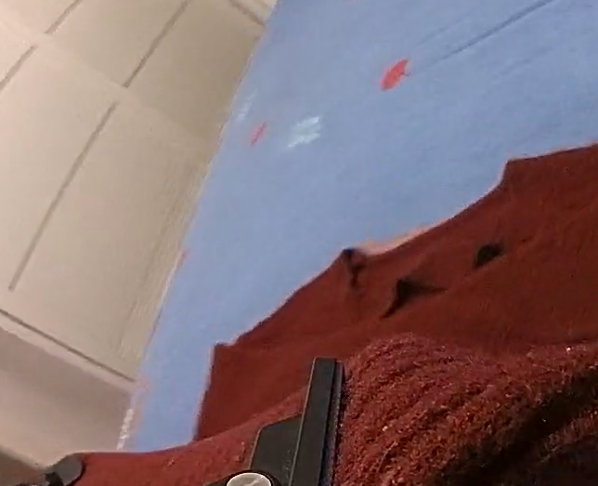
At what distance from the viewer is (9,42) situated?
136.8 cm

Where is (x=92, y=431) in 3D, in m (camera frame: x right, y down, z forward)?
(-0.656, 0.584, 1.644)

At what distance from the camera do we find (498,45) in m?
0.464

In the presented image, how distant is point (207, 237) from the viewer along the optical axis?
88.1cm

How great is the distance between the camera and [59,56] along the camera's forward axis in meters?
1.459

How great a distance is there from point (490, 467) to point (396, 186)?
42.4 cm

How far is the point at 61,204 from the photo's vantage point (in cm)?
132.0

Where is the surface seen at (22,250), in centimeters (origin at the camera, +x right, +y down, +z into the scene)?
(-64.3, 2.1, 122.1)

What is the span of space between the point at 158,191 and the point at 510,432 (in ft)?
4.913

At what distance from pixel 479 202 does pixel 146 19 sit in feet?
5.368

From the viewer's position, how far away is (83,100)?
4.773 feet

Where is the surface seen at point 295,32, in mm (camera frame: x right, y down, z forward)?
(-14, -437, 1142)

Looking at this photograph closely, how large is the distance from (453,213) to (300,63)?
659mm

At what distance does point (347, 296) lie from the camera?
0.426 meters

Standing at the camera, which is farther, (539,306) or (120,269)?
(120,269)

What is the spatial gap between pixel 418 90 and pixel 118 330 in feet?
3.257

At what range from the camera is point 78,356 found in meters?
1.215

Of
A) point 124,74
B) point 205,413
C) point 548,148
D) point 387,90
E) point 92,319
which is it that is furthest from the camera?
point 124,74

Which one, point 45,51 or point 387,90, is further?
point 45,51

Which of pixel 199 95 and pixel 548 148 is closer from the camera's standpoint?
pixel 548 148

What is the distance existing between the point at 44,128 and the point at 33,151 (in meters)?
0.074

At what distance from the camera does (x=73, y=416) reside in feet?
5.337

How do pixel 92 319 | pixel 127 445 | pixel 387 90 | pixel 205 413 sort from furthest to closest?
pixel 92 319 → pixel 127 445 → pixel 387 90 → pixel 205 413
